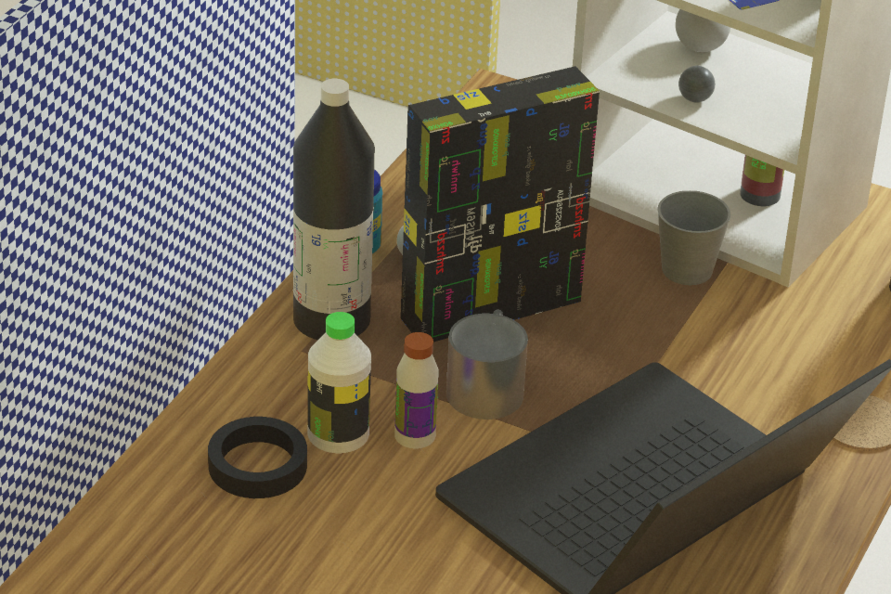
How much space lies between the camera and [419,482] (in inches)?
102.95

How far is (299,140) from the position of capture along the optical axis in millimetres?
2679

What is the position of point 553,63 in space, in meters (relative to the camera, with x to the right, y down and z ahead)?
(0.199, -0.429, 4.586)

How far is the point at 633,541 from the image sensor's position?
2357mm

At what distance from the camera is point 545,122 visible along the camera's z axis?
2.689m

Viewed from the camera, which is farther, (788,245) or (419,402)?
(788,245)

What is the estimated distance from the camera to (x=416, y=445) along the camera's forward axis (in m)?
2.654

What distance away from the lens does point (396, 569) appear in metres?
2.509

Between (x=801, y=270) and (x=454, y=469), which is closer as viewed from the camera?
(x=454, y=469)

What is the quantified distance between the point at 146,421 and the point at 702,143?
2.730 feet

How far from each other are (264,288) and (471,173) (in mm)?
927

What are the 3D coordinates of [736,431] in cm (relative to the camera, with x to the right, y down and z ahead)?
(31.3, 14.4, 268.1)

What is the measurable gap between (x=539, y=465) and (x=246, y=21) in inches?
35.25

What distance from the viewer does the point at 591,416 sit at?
2692 mm

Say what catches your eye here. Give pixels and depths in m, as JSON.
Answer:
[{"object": "cup", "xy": [690, 235], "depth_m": 2.849}, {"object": "bottle", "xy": [417, 393], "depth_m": 2.611}]

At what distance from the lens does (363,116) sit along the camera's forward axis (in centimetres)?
442.1

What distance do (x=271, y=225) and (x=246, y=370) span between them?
0.785 m
